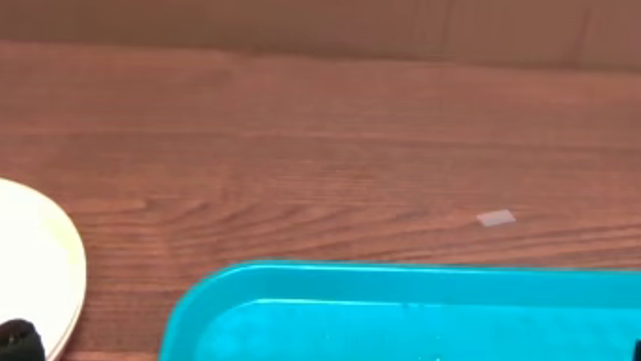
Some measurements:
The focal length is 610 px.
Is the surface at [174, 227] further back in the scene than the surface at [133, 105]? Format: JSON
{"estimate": false}
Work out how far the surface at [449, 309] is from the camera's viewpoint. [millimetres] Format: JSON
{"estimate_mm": 332}
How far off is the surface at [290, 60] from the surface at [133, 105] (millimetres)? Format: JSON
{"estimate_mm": 168}
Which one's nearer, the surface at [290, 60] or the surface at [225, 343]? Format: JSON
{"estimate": "surface at [225, 343]"}
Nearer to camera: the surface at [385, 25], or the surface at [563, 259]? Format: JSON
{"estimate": "surface at [563, 259]"}
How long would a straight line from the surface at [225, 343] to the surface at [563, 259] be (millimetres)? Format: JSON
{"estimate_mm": 212}
